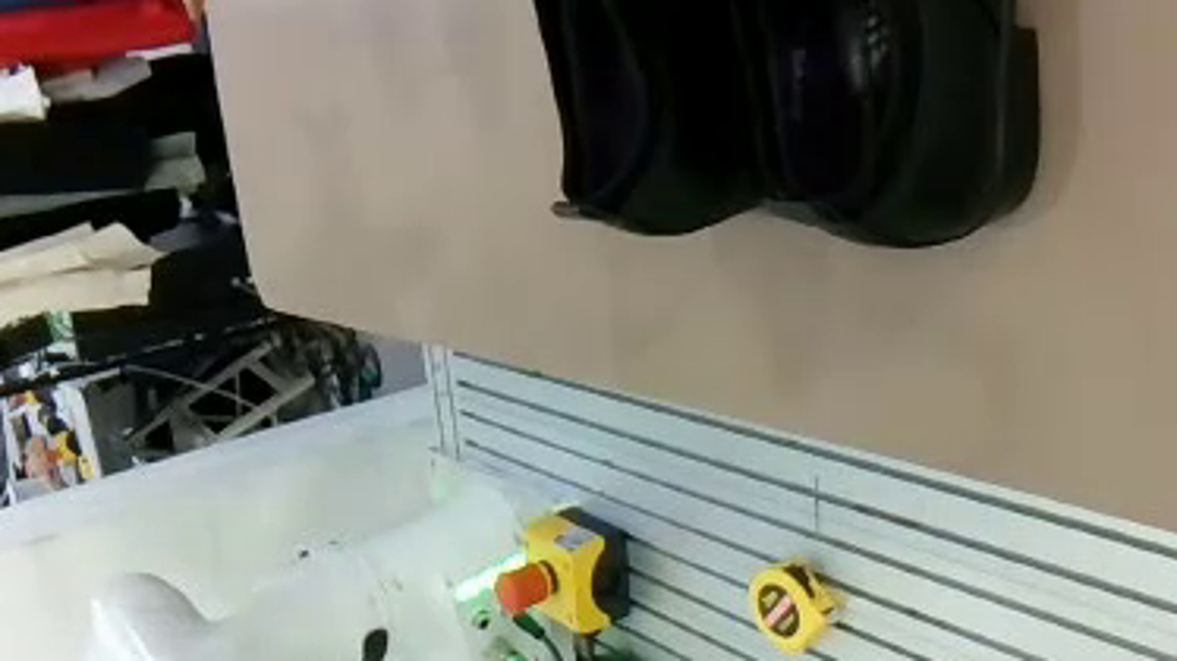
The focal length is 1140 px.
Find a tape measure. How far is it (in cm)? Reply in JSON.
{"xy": [791, 602], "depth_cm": 75.8}
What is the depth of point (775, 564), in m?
0.773
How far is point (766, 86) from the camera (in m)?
0.372
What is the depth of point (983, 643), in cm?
65.1
